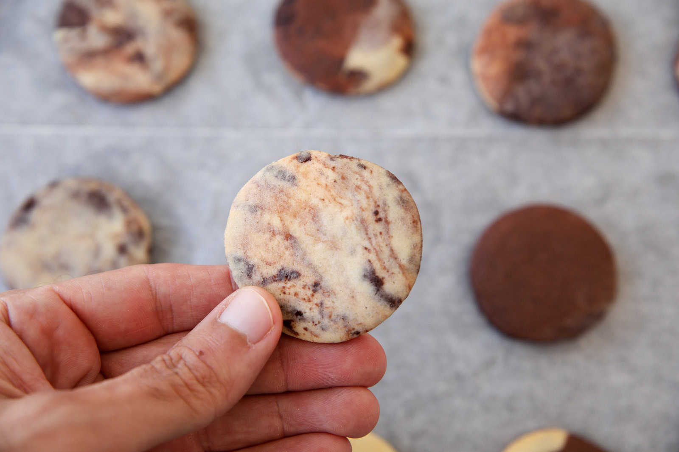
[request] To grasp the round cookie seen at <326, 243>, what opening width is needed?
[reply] ~5.3cm
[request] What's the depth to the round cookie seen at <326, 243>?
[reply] ~15.5cm
